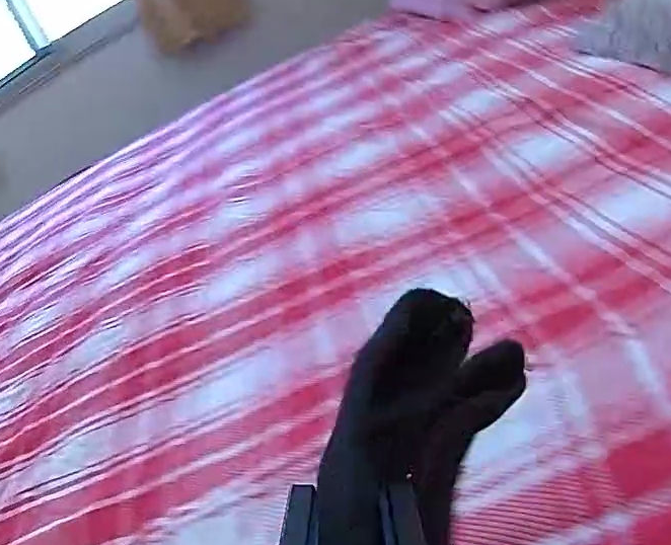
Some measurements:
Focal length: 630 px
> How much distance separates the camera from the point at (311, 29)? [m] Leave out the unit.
2.163
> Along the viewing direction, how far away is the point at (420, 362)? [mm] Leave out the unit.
126
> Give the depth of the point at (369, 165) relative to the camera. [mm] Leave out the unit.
652
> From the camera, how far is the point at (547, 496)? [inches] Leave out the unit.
9.4
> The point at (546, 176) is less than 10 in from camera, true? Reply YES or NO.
NO
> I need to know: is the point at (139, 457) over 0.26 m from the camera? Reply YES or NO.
YES
